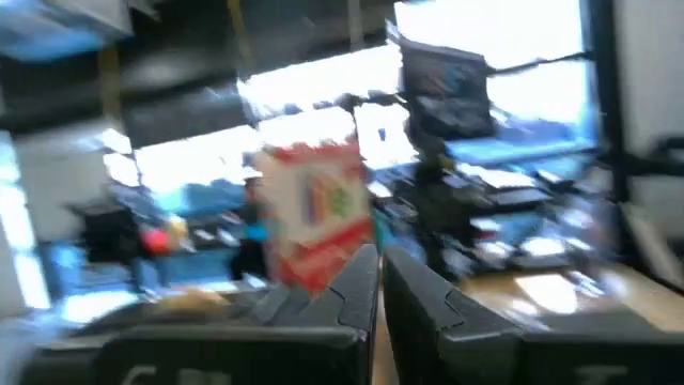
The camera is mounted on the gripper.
Question: How far does the spot at pixel x=76, y=301 lie from the point of view of this shot?
Answer: ~3.9 m

Question: What's the camera's distance to the spot at pixel x=379, y=75?
Answer: ~2.5 m

Question: For my depth test, please say which of the spot at pixel x=80, y=195 and the spot at pixel x=82, y=21 is the farther object.
Answer: the spot at pixel x=80, y=195

Question: Guess how far the spot at pixel x=589, y=185 is from the lens.
Answer: ~0.7 m

